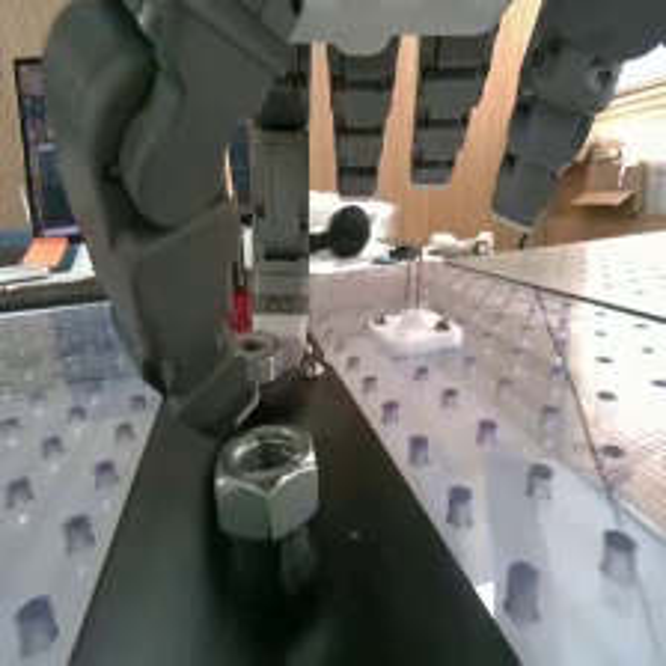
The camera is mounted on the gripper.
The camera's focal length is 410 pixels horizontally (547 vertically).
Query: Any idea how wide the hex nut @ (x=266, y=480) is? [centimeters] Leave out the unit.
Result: 1.8
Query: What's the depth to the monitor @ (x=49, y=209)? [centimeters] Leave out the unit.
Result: 94.2
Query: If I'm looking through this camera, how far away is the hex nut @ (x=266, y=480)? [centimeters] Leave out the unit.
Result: 7.2
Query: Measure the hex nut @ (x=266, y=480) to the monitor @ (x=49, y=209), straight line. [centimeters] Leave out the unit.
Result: 111.7
